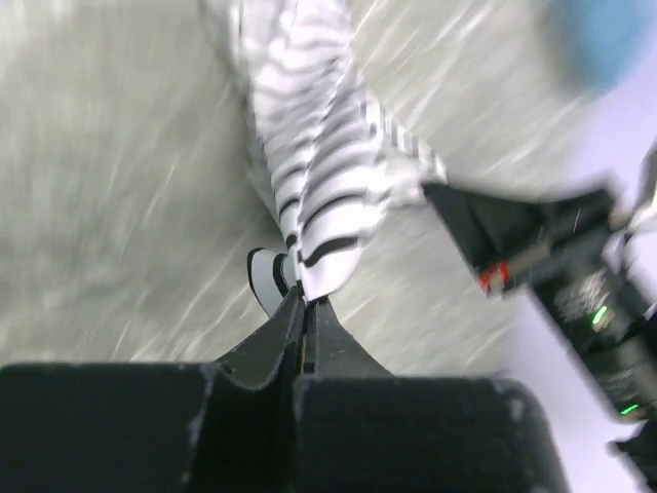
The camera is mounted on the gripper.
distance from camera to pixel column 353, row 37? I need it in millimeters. The depth is 340 millimeters.
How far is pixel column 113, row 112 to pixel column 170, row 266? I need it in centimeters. 10.9 centimeters or so.
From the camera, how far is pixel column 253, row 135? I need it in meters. Approximately 0.286 meters.
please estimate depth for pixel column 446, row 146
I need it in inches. About 18.1 inches.
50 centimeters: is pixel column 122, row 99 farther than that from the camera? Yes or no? no
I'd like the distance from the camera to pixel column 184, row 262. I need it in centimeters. 29.6 centimeters or so.
